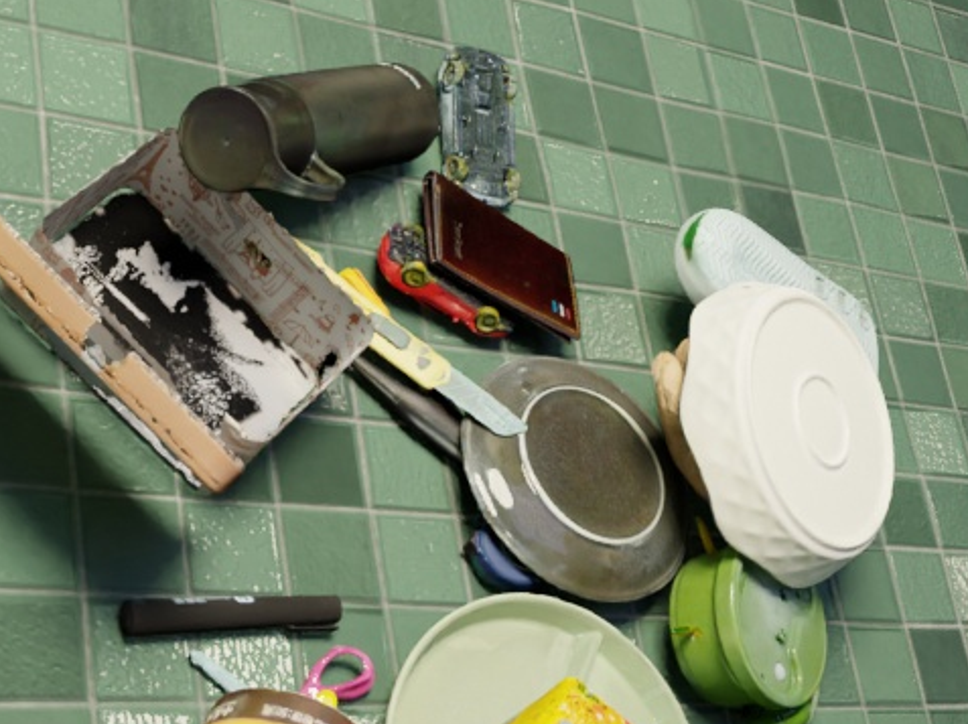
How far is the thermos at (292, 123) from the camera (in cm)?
113.4
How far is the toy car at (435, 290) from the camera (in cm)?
122.7
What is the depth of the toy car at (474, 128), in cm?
130.5
